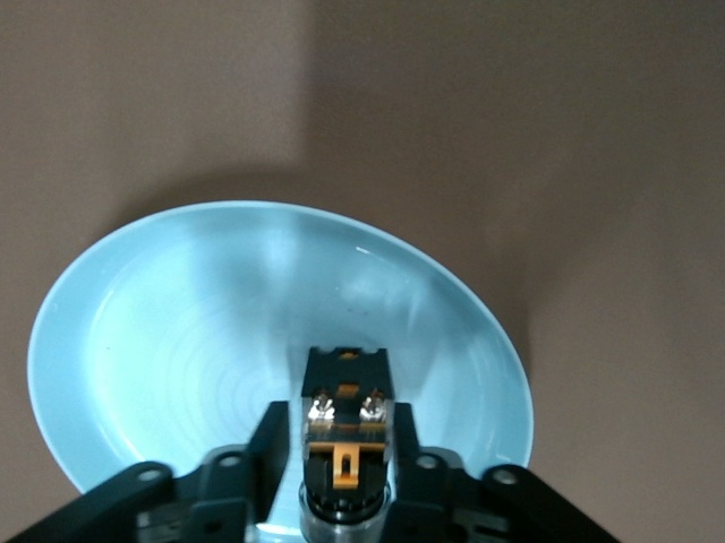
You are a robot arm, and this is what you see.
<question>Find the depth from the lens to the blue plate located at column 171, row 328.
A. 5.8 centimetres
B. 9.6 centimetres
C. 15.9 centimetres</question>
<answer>C. 15.9 centimetres</answer>
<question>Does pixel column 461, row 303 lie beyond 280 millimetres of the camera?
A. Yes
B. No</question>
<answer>B. No</answer>
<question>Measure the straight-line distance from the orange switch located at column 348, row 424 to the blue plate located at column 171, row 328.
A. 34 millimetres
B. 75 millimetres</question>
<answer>B. 75 millimetres</answer>
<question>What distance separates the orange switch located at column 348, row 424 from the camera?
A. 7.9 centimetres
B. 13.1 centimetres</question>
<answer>B. 13.1 centimetres</answer>
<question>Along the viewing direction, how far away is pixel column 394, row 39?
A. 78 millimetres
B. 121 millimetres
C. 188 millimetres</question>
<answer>B. 121 millimetres</answer>
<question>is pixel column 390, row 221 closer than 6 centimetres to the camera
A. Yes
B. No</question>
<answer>B. No</answer>
